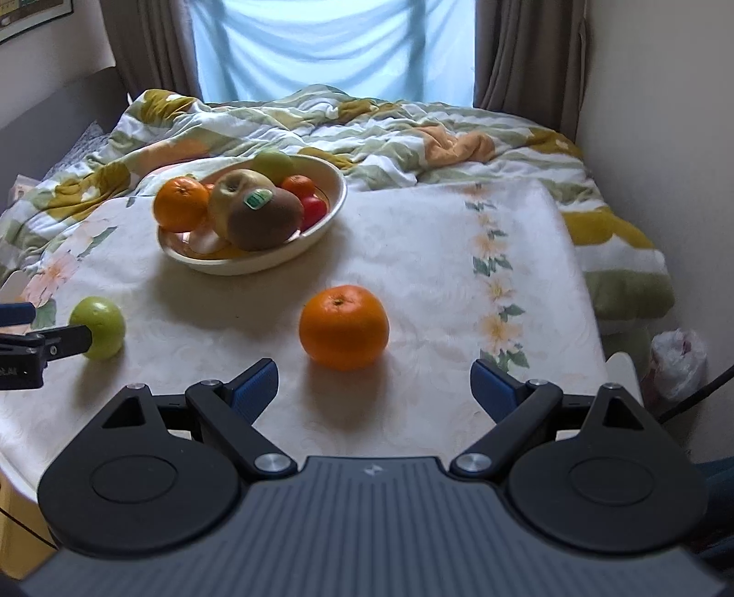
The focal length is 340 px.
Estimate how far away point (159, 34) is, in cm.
98.3
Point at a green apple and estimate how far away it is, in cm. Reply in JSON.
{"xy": [97, 313], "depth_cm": 20.1}
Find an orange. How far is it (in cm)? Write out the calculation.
Pixel: (342, 326)
Opposite edges: (299, 337), (387, 319)
Size in the image = sqrt((387 - 299)**2 + (337 - 319)**2) = 90 px
True size ~ 5.5 cm
Distance = focal length * true size / size in the image = 340 * 5.5 / 90 = 20.8 cm
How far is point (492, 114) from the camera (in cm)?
106.3
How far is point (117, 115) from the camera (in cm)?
117.1
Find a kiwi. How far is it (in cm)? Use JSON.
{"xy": [266, 216], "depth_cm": 23.8}
